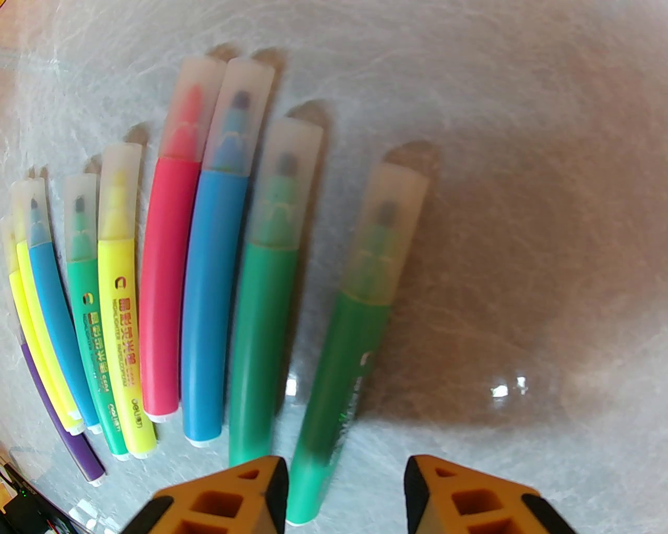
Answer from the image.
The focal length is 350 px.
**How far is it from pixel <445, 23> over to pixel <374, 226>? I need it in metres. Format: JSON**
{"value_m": 0.07}

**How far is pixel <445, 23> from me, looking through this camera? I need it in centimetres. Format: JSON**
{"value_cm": 8}

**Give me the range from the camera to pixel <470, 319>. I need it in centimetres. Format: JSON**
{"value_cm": 10}

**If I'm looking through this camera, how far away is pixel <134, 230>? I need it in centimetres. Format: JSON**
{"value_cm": 11}

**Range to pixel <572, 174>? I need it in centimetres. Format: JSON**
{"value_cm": 8}

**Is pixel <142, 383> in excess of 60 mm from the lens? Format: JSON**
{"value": true}

